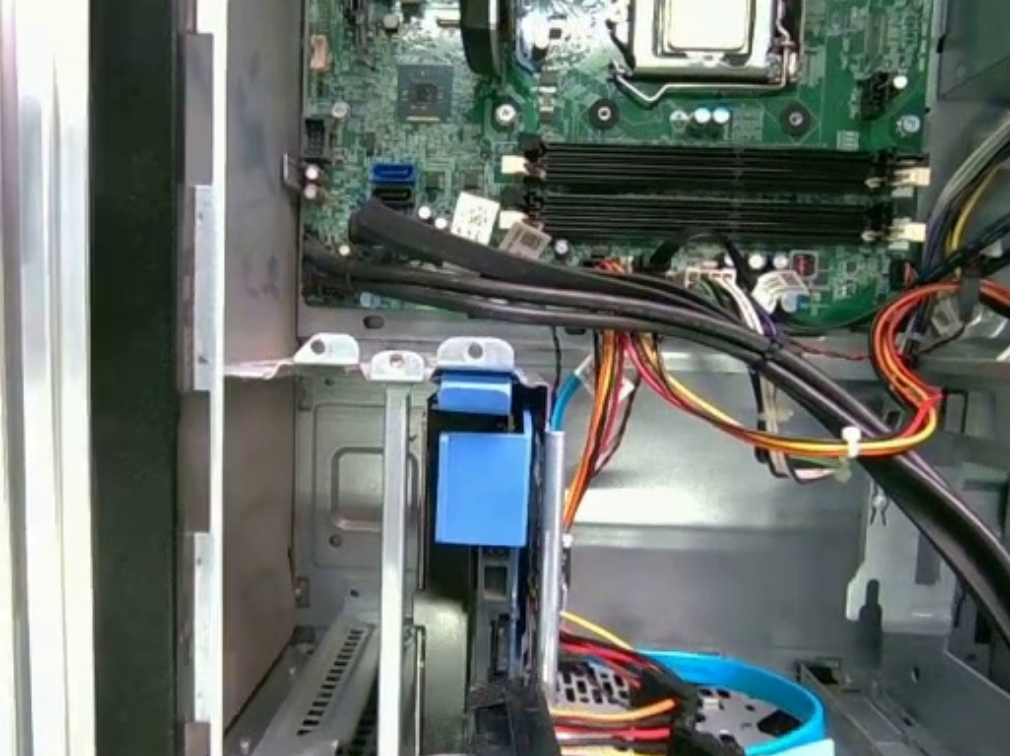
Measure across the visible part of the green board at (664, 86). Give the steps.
Real size ≈ 24.4 cm
Edge pixels: (306, 86), (924, 86)
Apparent size = 924 - 306 = 618 px
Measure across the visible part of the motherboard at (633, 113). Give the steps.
Real size ≈ 24.3 cm
Edge pixels: (305, 98), (922, 128)
Apparent size = √((922 - 305)² + (128 - 98)²) = 618 px
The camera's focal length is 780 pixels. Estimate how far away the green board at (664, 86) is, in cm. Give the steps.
Distance = focal length · real size / apparent size = 780 · 24.4 / 618 = 30.8 cm
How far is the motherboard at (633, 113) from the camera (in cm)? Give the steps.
Distance = focal length · real size / apparent size = 780 · 24.3 / 618 = 30.7 cm
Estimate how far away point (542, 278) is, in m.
0.246
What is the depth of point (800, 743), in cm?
15.7
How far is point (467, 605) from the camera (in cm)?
18.7
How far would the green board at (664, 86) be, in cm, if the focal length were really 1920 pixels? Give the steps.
Distance = focal length · real size / apparent size = 1920 · 24.4 / 618 = 75.8 cm
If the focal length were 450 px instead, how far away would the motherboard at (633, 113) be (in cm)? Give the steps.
Distance = focal length · real size / apparent size = 450 · 24.3 / 618 = 17.7 cm
